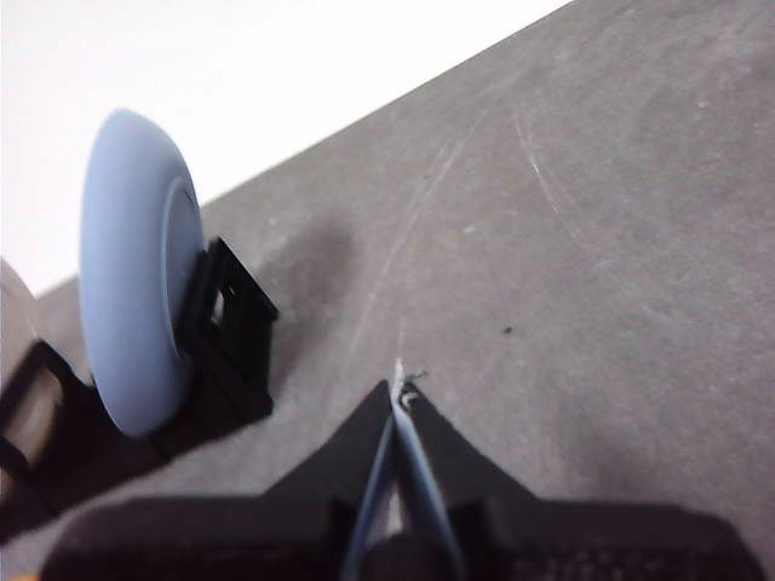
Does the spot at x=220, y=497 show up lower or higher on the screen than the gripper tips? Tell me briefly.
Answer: In the shot, the spot at x=220, y=497 appears lower than the gripper tips.
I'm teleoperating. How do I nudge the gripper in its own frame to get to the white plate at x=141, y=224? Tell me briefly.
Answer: 12.9 cm to the left, 0.2 cm up and 15.5 cm forward in the gripper frame.
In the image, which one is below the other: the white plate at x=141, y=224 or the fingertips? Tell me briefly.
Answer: The fingertips appear below the white plate at x=141, y=224 in the image.
